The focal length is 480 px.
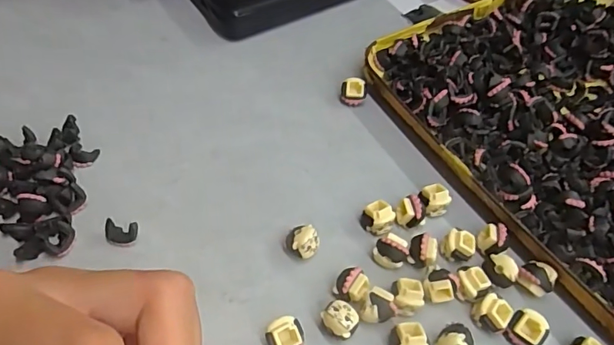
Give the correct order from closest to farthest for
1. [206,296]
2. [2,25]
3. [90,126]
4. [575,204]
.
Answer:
[206,296] → [575,204] → [90,126] → [2,25]

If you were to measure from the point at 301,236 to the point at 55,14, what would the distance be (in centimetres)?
25.3

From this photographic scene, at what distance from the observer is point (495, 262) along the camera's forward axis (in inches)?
9.24

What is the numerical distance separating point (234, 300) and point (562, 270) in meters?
0.160

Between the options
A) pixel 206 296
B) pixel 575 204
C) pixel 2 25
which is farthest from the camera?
pixel 2 25

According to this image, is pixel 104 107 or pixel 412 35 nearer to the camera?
pixel 104 107

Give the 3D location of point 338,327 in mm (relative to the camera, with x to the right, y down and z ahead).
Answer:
(14, 67, 208)

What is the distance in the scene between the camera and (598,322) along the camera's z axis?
22.3cm

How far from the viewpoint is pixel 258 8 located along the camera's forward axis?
32.7 centimetres

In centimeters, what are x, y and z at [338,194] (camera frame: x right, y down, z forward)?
(1.8, 1.2, 26.7)

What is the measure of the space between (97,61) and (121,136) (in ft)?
0.238

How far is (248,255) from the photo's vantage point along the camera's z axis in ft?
0.785

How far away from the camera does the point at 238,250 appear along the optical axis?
0.791 feet

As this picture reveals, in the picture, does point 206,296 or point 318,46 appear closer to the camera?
point 206,296

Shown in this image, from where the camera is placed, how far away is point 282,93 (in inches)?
12.21

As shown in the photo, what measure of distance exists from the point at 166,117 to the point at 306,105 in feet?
0.287

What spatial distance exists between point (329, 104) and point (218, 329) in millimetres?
157

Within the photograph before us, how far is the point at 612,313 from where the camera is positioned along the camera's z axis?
219 millimetres

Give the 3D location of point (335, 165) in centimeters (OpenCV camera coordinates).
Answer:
(1.7, -0.4, 27.7)

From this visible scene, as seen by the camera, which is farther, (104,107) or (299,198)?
(104,107)

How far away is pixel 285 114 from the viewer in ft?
0.982

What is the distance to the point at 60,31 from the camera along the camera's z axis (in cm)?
33.1
